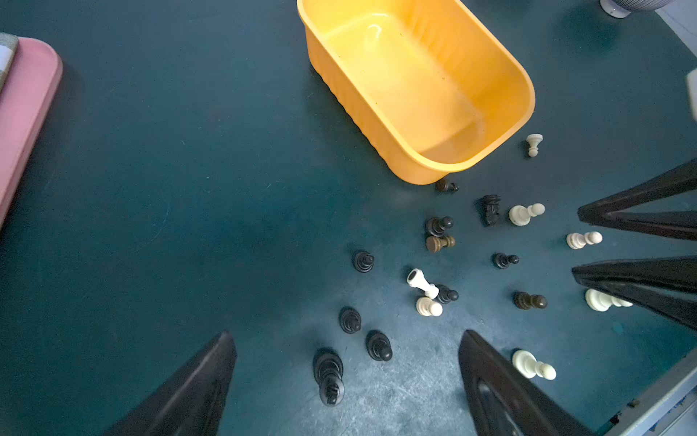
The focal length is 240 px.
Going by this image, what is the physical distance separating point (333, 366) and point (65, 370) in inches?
8.21

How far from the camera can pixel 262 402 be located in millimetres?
199

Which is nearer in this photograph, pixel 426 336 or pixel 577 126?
pixel 426 336

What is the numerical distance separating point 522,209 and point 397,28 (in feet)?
0.86

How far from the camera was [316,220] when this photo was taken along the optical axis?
9.69 inches

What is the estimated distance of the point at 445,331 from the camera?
9.06 inches

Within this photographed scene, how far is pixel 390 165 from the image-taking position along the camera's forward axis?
0.26 metres

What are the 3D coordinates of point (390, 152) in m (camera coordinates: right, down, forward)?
(0.044, -0.054, 0.237)

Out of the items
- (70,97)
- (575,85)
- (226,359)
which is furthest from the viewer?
(575,85)

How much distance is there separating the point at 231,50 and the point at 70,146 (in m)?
0.19

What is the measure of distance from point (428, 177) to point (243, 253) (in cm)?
18.8

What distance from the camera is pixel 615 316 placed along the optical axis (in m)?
0.25

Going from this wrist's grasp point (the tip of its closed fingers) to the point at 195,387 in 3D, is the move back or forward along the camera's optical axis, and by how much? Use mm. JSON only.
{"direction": "back", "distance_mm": 23}

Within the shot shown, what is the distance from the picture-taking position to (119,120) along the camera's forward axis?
9.90 inches

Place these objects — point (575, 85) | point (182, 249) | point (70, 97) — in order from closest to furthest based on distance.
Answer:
1. point (182, 249)
2. point (70, 97)
3. point (575, 85)

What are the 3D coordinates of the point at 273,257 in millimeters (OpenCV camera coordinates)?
(-68, 40, 231)

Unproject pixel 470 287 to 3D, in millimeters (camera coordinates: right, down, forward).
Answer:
(125, 71, 244)

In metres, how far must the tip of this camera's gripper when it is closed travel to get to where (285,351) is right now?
0.14

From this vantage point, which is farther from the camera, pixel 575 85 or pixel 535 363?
pixel 575 85

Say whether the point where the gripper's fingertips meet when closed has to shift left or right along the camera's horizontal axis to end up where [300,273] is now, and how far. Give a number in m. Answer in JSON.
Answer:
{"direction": "left", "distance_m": 0.043}

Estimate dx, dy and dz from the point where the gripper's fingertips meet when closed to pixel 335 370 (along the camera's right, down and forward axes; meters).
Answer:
(-0.008, 0.069, 0.101)

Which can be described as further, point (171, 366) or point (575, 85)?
point (575, 85)

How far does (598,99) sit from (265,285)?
1.579 feet

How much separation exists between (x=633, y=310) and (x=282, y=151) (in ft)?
1.32

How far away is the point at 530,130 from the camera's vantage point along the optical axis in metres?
0.31

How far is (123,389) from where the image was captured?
0.626 ft

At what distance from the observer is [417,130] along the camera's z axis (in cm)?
28.2
